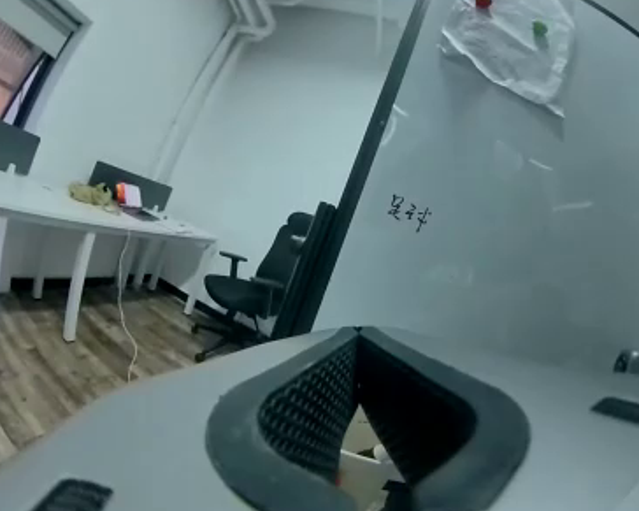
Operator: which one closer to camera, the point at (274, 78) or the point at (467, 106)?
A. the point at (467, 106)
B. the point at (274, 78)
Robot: A.
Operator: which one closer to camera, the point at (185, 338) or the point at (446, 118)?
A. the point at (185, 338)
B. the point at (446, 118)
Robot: B.
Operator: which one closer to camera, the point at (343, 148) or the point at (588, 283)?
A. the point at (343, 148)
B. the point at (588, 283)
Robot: B.
